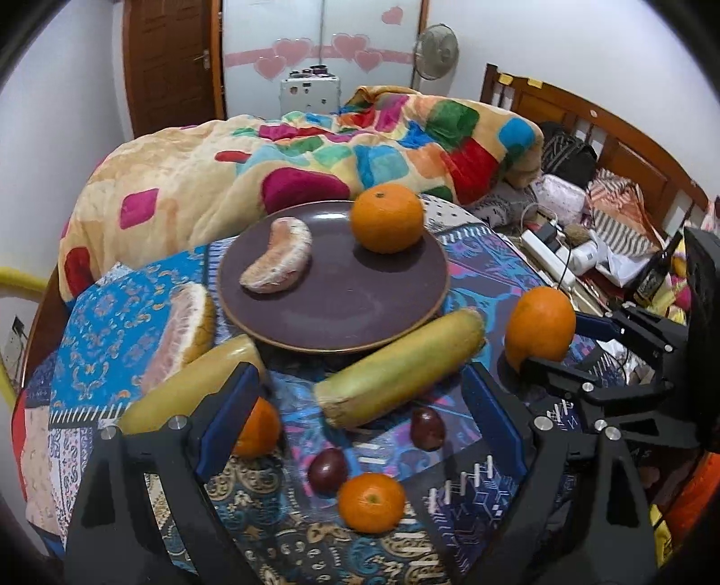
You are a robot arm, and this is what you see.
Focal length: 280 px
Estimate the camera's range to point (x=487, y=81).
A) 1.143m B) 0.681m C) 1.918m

A

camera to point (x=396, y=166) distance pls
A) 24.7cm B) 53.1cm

B

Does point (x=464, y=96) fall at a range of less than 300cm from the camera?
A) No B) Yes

B

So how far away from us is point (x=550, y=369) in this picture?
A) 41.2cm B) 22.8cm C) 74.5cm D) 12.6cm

D

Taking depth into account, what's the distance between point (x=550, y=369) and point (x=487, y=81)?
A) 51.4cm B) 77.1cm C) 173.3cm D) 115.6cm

C

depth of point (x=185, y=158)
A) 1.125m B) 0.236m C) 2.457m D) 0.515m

D

